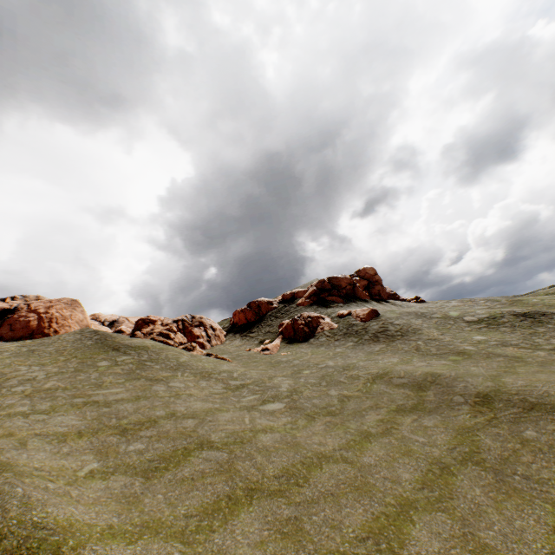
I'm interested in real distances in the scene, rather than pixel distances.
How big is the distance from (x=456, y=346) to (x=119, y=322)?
69.0m

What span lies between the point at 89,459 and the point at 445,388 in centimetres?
1708

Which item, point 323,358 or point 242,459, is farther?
point 323,358

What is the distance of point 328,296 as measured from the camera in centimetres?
4253

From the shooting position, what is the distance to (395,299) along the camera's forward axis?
174 feet

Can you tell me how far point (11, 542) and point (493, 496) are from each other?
12.2 metres

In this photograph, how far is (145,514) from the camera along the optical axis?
7391 mm

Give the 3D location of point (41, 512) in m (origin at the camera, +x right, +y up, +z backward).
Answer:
(-5.38, -5.34, -6.32)

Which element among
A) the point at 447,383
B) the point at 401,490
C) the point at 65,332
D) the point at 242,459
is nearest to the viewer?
the point at 401,490

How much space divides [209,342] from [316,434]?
27887mm

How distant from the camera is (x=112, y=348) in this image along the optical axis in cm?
2389

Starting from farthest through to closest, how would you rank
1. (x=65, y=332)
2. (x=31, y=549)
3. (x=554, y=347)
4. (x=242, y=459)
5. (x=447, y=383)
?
(x=65, y=332) → (x=554, y=347) → (x=447, y=383) → (x=242, y=459) → (x=31, y=549)

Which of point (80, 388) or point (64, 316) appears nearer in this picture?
point (80, 388)

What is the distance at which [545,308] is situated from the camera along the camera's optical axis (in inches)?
1359

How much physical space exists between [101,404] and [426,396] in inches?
679

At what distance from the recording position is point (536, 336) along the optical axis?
24109 millimetres

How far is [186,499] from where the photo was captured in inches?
323

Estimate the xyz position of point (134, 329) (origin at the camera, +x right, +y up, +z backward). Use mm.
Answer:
(-19518, -7060, -37969)

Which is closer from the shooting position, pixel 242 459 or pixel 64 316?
pixel 242 459

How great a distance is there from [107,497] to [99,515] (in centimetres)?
97

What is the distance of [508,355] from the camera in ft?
67.2

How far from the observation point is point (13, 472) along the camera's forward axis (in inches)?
295

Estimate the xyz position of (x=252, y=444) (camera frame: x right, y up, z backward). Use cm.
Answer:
(-101, -683, -1135)
